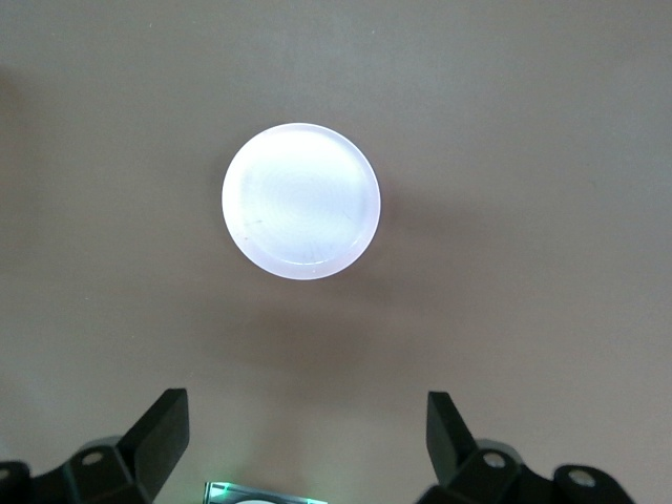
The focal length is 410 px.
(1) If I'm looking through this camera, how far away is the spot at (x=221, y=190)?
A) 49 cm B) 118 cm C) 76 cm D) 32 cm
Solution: A
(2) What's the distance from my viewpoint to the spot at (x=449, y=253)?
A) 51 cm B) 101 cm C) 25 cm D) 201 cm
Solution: A
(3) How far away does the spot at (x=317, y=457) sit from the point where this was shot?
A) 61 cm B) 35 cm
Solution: A
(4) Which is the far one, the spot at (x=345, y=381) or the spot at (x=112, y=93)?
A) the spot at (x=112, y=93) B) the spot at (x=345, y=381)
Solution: B
